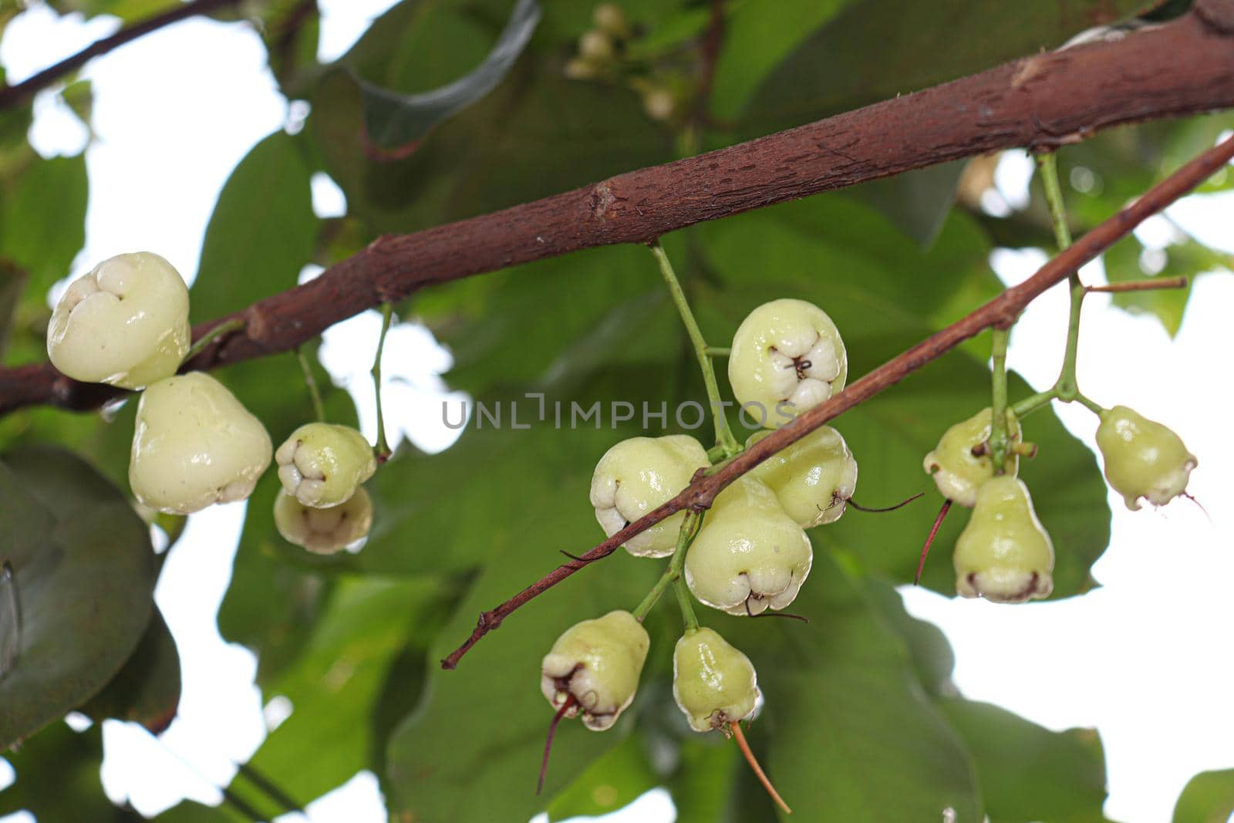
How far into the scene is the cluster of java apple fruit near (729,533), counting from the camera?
~19 inches
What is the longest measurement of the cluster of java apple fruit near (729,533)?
~5 inches
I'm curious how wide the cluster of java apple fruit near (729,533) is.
~3 inches
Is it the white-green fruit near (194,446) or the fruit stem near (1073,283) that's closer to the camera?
The fruit stem
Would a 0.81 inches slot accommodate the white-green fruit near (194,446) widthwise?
Nope
